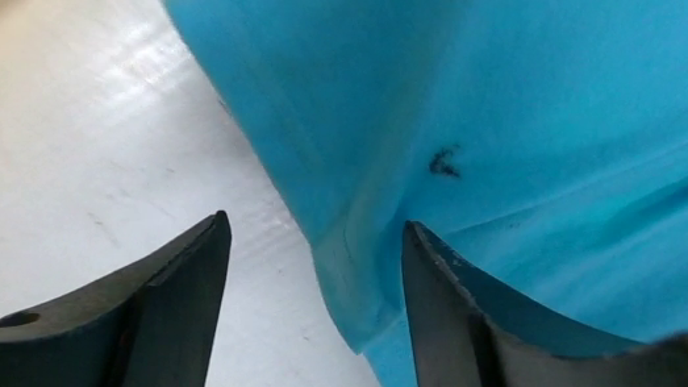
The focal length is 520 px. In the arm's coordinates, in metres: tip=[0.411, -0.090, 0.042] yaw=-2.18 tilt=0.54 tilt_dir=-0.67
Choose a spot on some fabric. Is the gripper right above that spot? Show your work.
Fabric: at (496, 46)
Going straight down, the gripper lands at: (315, 191)
Offset right in the image ~ 0.057 m
Offset up in the image ~ 0.049 m
Image right, in the arm's axes = (cos(yaw), sin(yaw)) = (cos(-2.18), sin(-2.18)) = (-0.572, -0.820)
Image up, in the arm's axes = (-sin(yaw), cos(yaw)) = (0.820, -0.572)
Move = offset right * image right + offset up * image up = 0.057 * (-0.572, -0.820) + 0.049 * (0.820, -0.572) = (0.008, -0.075) m
Target = tip + move = (0.411, -0.090) + (0.008, -0.075) = (0.419, -0.165) m
Length of the move = sqrt(0.008**2 + (-0.075)**2) = 0.075 m
Lined up (within 0.02 m)? 0.075 >= 0.02, so no
